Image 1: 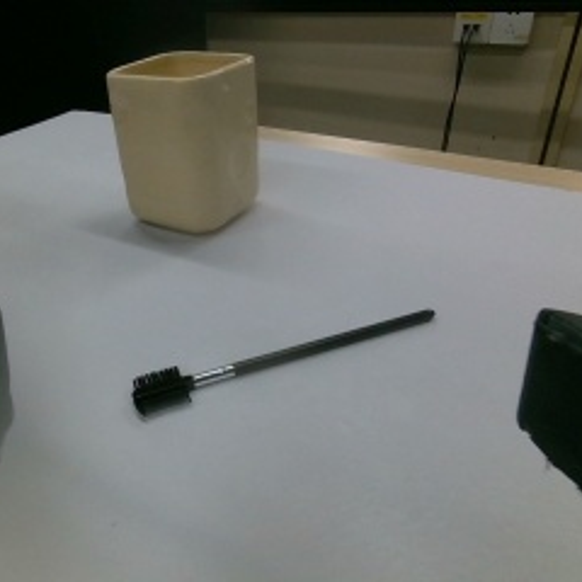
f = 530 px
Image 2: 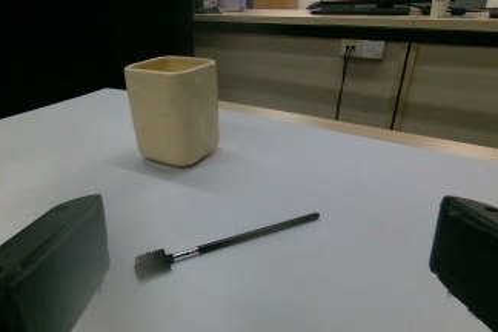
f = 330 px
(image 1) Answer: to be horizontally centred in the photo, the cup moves right.
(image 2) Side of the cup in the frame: left.
